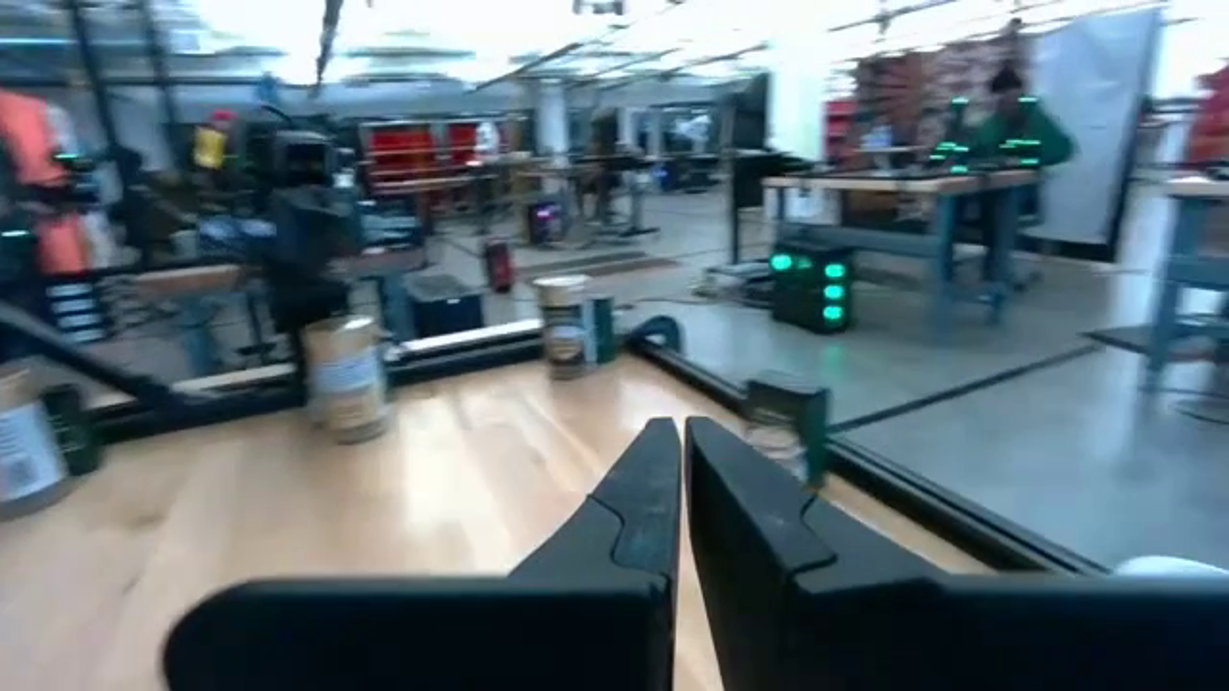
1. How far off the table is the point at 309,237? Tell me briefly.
Its height is 19.8 centimeters.
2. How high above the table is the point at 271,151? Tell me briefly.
Its height is 26.9 centimeters.
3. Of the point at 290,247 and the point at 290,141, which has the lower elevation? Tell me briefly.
The point at 290,247 is lower.
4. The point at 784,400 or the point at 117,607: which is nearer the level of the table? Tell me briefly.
It's the point at 117,607.
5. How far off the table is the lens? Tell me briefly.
The camera is at 25.1 centimeters.
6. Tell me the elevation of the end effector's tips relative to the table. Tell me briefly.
The drop is 19.9 centimeters.
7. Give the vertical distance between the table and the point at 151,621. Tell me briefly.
It's 0.0 centimeters up.
